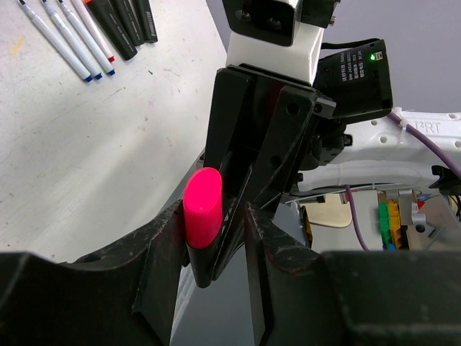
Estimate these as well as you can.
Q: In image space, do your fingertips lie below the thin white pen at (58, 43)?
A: Yes
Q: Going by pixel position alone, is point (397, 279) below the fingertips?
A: Yes
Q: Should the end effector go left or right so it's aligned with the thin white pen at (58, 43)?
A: Left
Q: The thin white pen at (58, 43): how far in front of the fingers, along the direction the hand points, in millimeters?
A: 200 millimeters
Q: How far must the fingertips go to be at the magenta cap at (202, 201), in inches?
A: 1.2 inches
